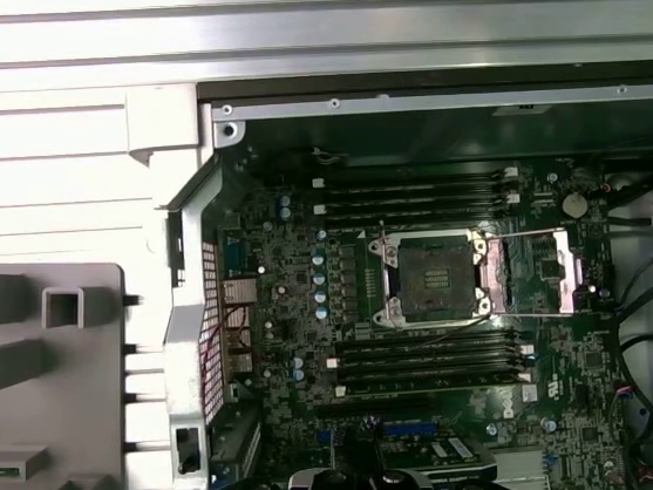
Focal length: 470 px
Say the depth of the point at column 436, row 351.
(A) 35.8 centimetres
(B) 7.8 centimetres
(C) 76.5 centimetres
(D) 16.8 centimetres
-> A
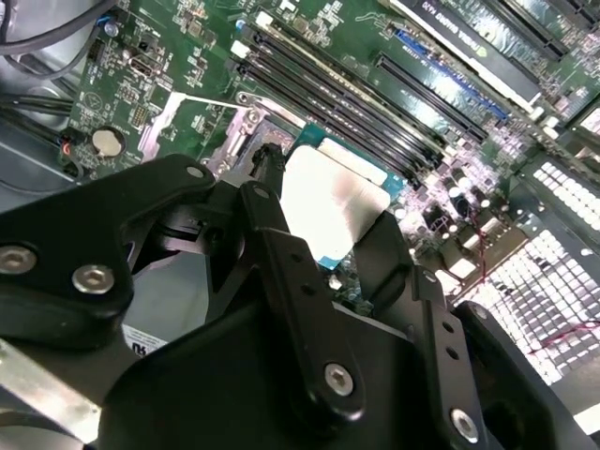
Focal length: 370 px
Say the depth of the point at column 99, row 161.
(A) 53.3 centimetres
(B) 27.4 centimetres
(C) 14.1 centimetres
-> B
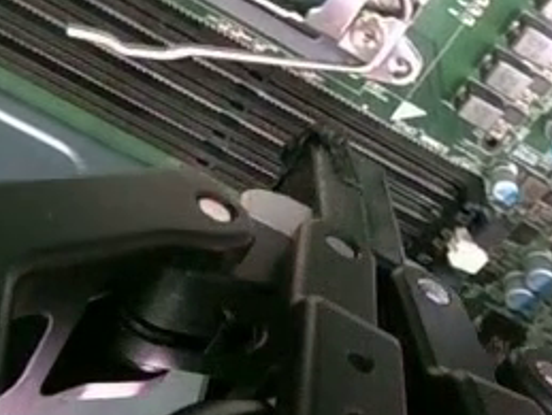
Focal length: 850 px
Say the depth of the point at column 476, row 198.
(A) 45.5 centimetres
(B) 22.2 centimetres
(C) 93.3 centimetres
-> B
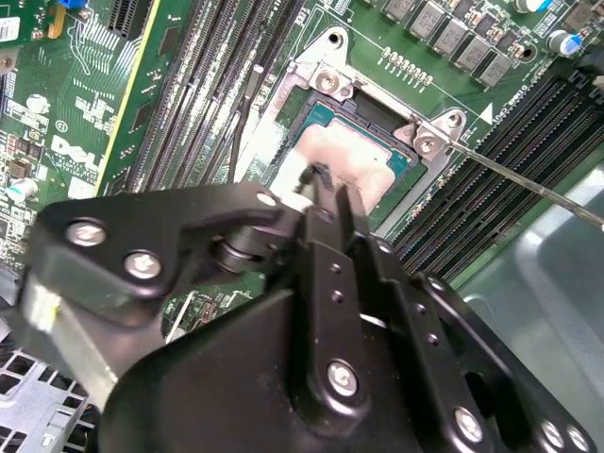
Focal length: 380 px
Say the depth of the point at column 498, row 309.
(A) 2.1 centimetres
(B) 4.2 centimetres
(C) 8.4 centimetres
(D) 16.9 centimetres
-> D
